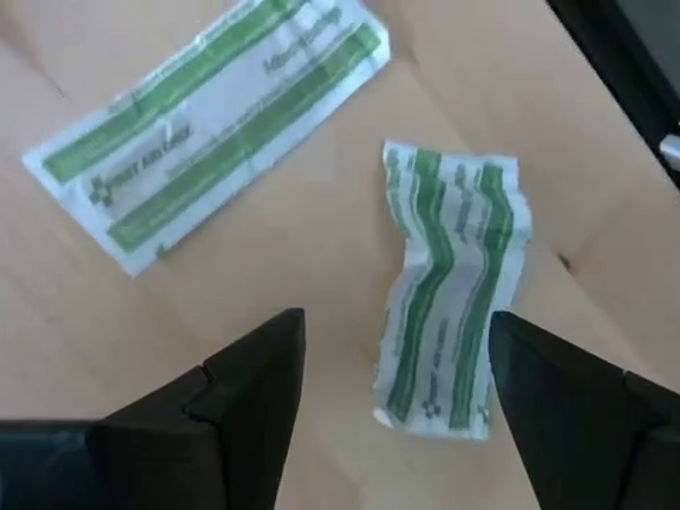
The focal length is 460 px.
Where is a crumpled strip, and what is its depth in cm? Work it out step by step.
Pixel: (451, 284)
Endpoints: (446, 437), (458, 155)
Span in the image = √((458 − 446)² + (437 − 155)²) = 282 px
Actual span ≈ 7.9 cm
Distance from the camera = focal length × actual span ÷ span in the image = 460 × 7.9 ÷ 282 = 12.9 cm
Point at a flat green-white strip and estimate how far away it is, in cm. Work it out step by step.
Pixel: (208, 125)
Endpoints: (171, 57), (265, 168)
Span in the image = √((265 − 171)² + (168 − 57)²) = 145 px
Actual span ≈ 3.4 cm
Distance from the camera = focal length × actual span ÷ span in the image = 460 × 3.4 ÷ 145 = 10.8 cm
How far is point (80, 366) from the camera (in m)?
0.10
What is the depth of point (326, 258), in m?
0.12
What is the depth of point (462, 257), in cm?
12.3
